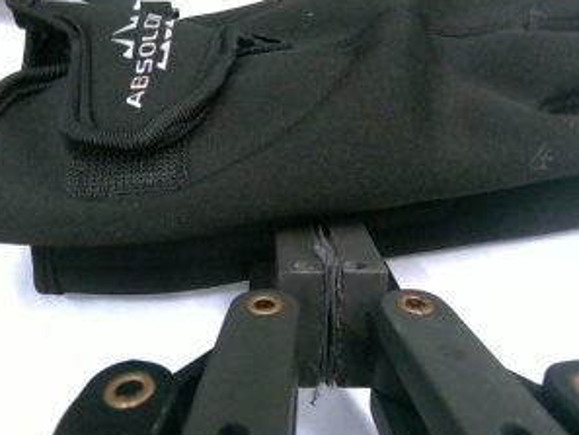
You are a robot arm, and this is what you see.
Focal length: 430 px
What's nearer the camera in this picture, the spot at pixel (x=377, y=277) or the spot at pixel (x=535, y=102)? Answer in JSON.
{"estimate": "spot at pixel (x=377, y=277)"}

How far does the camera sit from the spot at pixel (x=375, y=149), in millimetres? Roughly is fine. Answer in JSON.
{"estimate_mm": 99}

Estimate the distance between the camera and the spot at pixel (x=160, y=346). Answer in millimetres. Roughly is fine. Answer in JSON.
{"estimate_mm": 110}

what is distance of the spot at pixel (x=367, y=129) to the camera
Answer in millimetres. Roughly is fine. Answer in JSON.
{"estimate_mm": 101}

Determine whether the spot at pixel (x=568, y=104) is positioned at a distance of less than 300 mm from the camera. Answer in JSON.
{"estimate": true}

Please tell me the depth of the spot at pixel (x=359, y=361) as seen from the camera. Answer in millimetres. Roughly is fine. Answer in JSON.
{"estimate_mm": 82}

